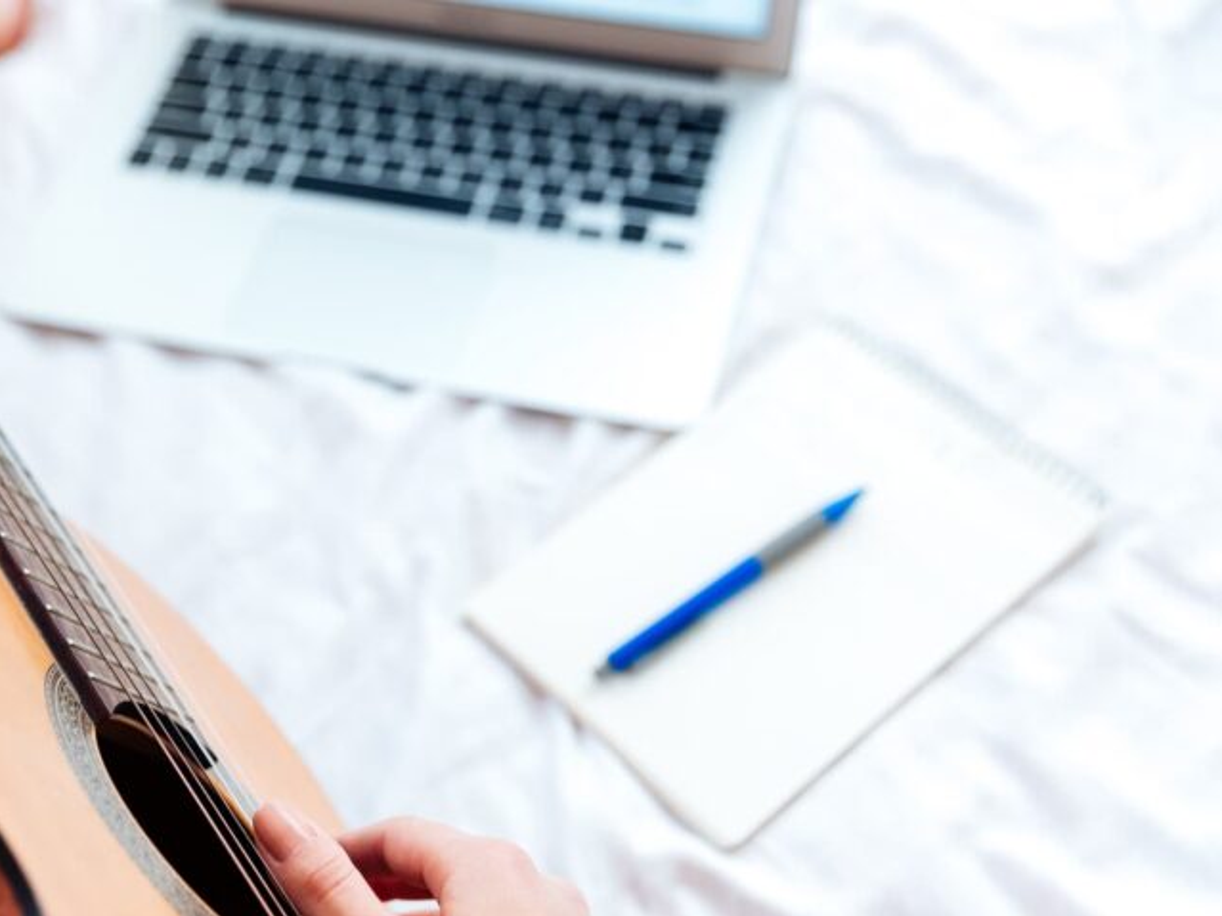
100 millimeters of clearance, enough for the spiral notebook seen at x=806, y=610? True or false? False.
20 millimeters of clearance, enough for the blue pen barrel seen at x=685, y=614? True or false? True.
Say which is nearer to the lens: the spiral notebook seen at x=806, y=610 or the laptop keyboard seen at x=435, y=138. spiral notebook
